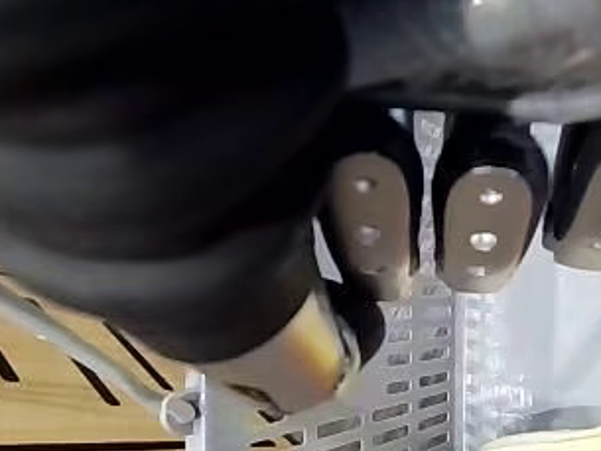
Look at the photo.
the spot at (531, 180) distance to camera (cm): 8
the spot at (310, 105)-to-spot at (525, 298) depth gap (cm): 27
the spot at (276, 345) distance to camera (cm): 9
